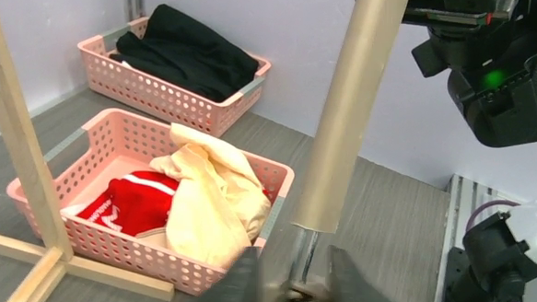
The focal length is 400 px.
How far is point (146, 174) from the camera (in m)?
0.54
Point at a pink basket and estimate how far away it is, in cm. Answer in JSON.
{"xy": [128, 137], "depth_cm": 61.4}
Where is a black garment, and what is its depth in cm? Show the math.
Pixel: (182, 52)
Endpoints: (144, 34), (252, 79)
Apparent size = sqrt((252 - 144)^2 + (79 - 34)^2) = 117 px
Real size ≈ 24.6 cm
Depth = focal length * real size / apparent size = 400 * 24.6 / 117 = 84.1 cm
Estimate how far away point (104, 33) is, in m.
0.74
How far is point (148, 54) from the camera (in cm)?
76.6
